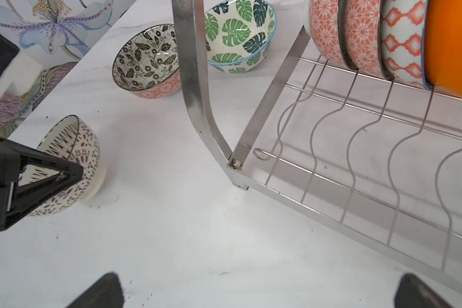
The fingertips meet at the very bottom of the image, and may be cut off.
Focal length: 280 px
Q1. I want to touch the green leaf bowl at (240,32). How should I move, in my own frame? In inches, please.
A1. Left by 1.2 inches, up by 0.8 inches, forward by 15.4 inches

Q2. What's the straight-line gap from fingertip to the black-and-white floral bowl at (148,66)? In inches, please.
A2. Approx. 16.2 inches

